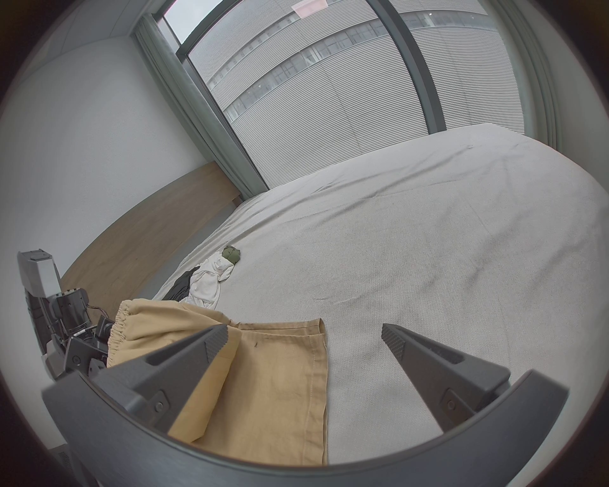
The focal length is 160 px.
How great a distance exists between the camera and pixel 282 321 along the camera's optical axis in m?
0.267

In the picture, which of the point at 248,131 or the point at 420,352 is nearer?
the point at 420,352

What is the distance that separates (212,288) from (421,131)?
4.593ft

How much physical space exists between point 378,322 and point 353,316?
1.46 inches

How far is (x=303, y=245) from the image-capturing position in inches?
16.36

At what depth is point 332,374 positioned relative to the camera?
0.164 m

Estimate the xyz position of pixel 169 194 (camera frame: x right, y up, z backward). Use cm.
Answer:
(-92.2, 34.5, -91.1)

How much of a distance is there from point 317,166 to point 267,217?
732mm

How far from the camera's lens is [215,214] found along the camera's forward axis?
119.4 cm

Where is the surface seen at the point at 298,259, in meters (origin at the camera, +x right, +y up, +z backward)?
(-0.012, -0.034, -0.383)

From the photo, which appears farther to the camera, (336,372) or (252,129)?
(252,129)

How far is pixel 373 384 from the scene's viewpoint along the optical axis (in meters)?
0.134

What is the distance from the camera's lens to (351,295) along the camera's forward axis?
0.240 metres

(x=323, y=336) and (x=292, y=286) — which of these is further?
(x=292, y=286)

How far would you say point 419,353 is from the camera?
5.5 cm

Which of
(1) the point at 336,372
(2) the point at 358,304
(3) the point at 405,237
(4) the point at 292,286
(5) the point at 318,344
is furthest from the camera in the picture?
(4) the point at 292,286

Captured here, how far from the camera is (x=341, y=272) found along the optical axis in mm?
288

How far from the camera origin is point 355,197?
476 mm

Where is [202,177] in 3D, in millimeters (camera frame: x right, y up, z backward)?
(-812, 538, -1144)

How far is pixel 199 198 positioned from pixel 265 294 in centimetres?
113.0

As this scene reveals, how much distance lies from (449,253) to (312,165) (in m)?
1.170

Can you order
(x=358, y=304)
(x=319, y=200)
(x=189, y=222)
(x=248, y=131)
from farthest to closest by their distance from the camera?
1. (x=248, y=131)
2. (x=189, y=222)
3. (x=319, y=200)
4. (x=358, y=304)

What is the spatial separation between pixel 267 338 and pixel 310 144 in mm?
1228
